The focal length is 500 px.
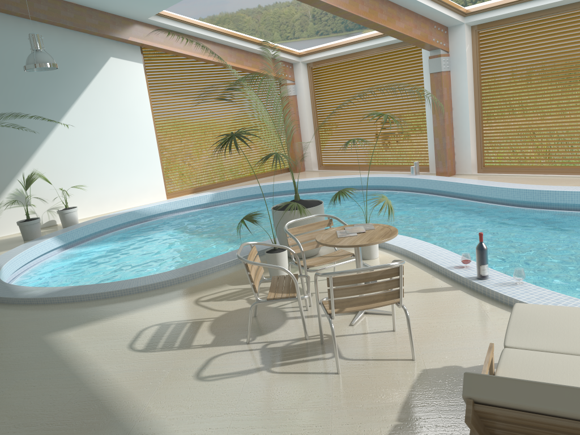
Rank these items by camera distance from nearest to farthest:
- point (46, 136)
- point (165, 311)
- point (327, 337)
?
point (327, 337)
point (165, 311)
point (46, 136)

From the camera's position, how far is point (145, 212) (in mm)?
11256

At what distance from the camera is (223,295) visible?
5277 millimetres

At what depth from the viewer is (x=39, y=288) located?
6107 mm

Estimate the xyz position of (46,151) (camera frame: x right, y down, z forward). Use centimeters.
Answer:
(-512, -139, 1058)

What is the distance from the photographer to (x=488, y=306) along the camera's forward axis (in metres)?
4.24

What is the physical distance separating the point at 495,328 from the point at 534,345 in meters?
1.20

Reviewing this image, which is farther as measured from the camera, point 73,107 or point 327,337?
point 73,107

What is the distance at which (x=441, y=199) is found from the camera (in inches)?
389

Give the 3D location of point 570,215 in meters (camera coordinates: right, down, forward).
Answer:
(4.24, -0.03, 7.61)

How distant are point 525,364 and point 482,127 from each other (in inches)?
349

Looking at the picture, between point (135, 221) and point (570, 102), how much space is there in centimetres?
912

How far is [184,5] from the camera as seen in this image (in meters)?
18.6

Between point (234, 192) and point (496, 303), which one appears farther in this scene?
point (234, 192)

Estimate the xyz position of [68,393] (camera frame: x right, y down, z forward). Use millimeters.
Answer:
(-1616, 1286, 3661)

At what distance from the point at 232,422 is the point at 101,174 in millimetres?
9416

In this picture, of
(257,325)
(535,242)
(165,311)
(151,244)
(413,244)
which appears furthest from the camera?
(151,244)

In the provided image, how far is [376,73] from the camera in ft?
41.2

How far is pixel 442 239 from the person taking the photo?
721 centimetres

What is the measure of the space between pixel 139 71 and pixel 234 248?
233 inches

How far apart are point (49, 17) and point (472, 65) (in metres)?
8.61

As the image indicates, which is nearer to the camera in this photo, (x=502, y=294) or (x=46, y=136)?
(x=502, y=294)

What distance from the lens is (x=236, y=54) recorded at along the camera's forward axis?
42.4 feet
